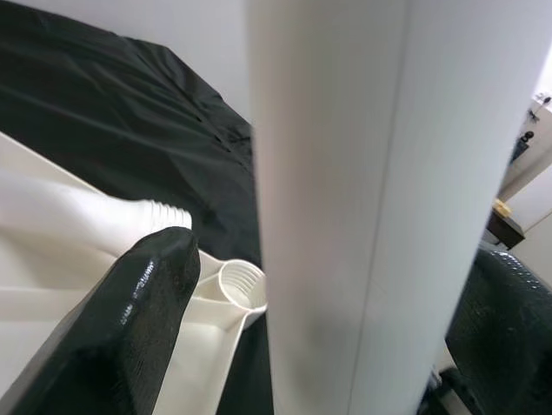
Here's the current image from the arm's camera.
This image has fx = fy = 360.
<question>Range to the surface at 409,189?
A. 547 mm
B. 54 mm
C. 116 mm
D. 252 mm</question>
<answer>B</answer>
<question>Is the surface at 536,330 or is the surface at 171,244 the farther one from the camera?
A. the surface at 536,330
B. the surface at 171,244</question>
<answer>B</answer>
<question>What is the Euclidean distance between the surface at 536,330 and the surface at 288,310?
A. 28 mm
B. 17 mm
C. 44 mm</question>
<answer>C</answer>
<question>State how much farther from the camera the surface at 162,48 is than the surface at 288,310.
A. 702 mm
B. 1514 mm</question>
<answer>A</answer>
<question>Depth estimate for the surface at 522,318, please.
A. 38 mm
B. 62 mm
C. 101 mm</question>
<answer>B</answer>
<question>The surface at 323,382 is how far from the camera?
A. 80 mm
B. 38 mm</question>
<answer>A</answer>
